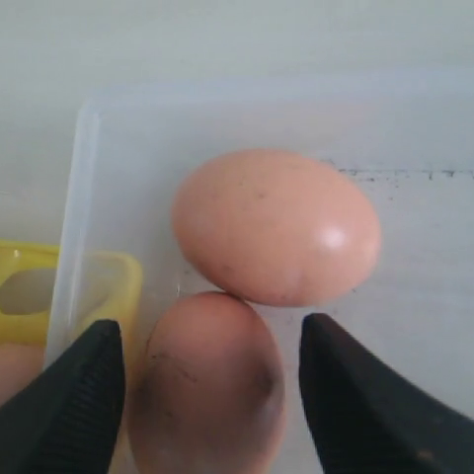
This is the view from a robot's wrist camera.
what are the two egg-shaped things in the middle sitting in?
They're in a clear, see-through plastic container.
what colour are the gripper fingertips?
Black
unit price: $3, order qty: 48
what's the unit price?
The unit price is $3.
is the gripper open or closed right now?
Open
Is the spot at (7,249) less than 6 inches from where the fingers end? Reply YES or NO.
YES
